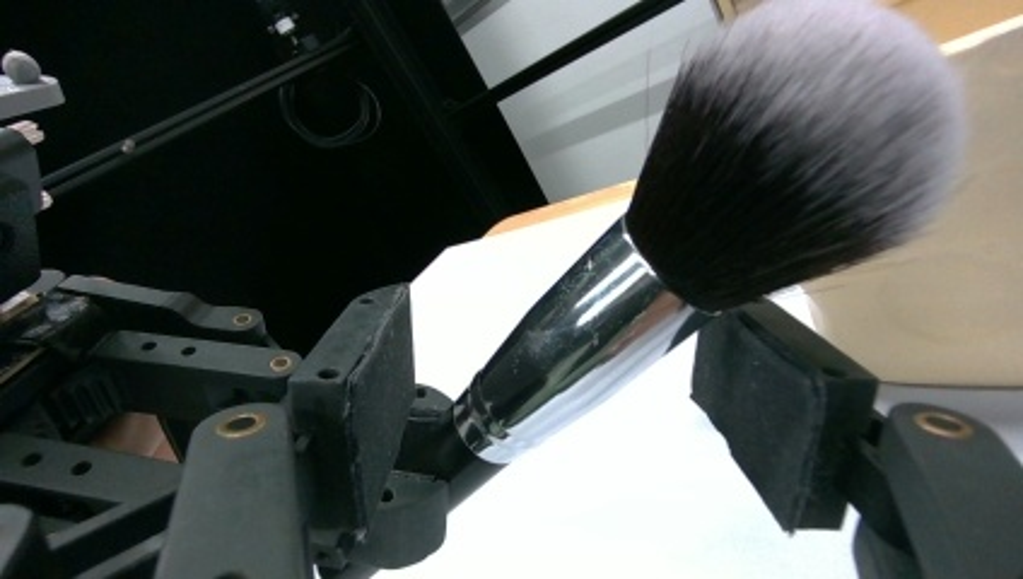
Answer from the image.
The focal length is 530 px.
Input: Nearer to camera: the silver ferrule, or the brush?
Output: brush
Input: Length of the straight line joining the brush at pixel [797, 174] and the silver ferrule at pixel [606, 322] in cm? Digits only.
Output: 3.5
Input: Grasp planning: width of the silver ferrule in cm? Digits only.
Output: 2.0
